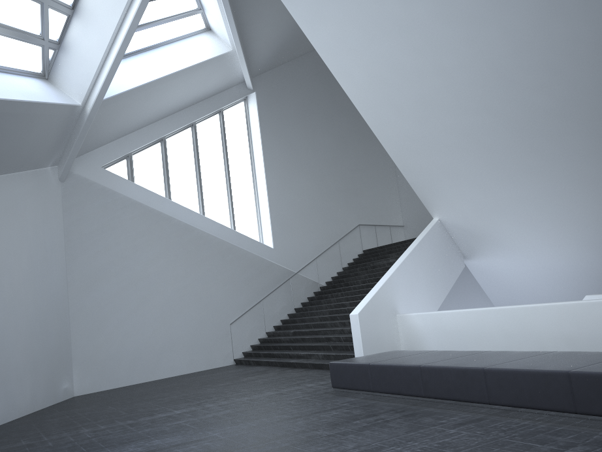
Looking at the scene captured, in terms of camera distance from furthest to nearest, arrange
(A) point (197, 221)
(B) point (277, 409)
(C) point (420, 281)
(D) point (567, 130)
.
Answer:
(A) point (197, 221) > (C) point (420, 281) > (D) point (567, 130) > (B) point (277, 409)

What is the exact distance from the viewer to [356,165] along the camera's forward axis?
25142 mm

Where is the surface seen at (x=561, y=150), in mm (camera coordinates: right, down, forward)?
(5270, -1524, 11760)

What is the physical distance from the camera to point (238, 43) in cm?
1744

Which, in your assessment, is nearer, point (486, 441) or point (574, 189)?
point (486, 441)

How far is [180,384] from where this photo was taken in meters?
14.5

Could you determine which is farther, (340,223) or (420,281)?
(340,223)

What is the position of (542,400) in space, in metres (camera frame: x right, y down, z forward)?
(2.66, 1.92, 6.40)

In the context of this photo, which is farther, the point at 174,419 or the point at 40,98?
the point at 40,98

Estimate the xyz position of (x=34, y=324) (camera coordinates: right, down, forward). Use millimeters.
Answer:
(-5991, 2227, 12972)

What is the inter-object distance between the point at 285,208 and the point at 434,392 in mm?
14110

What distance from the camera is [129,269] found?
53.6 feet

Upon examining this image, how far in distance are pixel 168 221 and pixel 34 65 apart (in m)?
6.08

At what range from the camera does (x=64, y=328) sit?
1451cm

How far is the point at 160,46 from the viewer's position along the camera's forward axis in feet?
55.2

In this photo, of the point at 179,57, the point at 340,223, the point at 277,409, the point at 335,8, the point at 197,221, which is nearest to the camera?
the point at 277,409

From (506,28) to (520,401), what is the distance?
20.8ft

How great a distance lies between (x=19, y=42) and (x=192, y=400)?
8.08m

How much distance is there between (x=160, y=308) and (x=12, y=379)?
5.44 meters

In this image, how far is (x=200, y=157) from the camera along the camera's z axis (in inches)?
776

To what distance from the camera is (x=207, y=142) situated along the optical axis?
20.1 metres

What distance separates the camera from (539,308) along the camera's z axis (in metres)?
10.8

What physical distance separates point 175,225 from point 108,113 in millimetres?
4040
